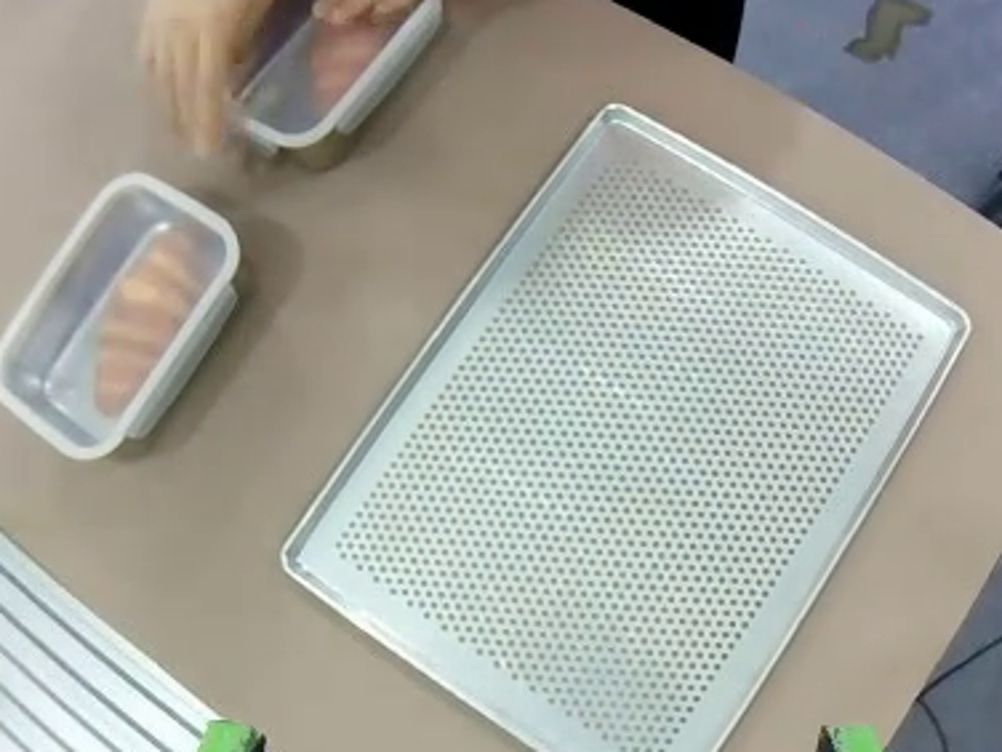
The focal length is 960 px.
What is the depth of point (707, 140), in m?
0.672
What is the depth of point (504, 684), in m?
0.610
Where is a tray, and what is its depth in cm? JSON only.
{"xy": [624, 452], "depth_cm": 63.3}
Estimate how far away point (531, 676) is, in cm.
61.0
